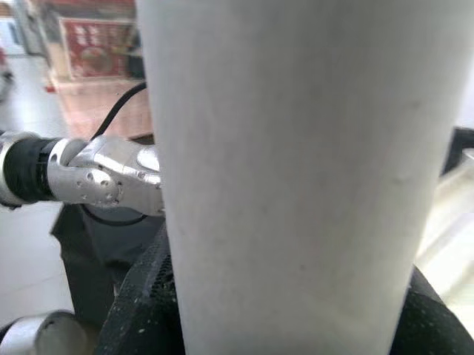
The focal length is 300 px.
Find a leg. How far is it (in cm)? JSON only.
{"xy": [296, 170], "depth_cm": 4.5}
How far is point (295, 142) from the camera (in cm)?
4.4
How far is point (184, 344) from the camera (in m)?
0.063
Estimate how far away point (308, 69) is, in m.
0.040
